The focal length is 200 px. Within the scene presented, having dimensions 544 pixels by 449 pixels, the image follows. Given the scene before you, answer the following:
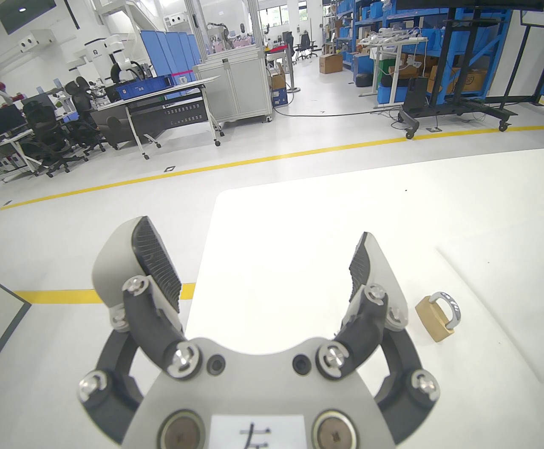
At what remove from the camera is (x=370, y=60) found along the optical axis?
11.034ft

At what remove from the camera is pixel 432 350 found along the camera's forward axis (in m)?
0.219

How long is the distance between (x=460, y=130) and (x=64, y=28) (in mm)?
8384

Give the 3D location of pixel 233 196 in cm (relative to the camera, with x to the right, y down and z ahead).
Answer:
(-7.2, -6.7, 48.6)

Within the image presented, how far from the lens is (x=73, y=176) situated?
2.922m

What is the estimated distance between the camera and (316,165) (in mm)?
1927

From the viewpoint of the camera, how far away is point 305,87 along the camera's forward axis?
407.2 cm

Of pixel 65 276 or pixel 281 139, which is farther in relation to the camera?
pixel 281 139

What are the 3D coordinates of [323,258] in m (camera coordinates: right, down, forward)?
(0.097, 0.055, 0.331)

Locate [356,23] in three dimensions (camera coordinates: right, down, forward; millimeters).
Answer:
(1786, -3899, 3622)

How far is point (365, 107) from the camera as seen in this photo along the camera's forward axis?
9.106 feet

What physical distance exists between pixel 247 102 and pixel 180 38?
3.756 m

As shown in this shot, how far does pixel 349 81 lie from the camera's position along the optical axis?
3.908m

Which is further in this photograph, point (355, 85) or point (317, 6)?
point (317, 6)

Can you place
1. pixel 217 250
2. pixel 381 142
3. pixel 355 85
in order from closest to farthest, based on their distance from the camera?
pixel 217 250, pixel 381 142, pixel 355 85

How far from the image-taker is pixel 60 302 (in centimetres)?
129.8

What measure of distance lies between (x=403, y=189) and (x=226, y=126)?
10.634ft

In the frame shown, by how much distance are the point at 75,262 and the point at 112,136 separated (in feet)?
8.723

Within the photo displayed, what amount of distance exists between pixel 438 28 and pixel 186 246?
3.514 metres

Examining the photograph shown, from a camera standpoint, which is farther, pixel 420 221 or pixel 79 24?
pixel 79 24

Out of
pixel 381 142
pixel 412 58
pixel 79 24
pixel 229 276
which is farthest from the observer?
pixel 79 24

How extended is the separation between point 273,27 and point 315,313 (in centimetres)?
756.2

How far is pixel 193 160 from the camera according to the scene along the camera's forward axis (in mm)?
2486
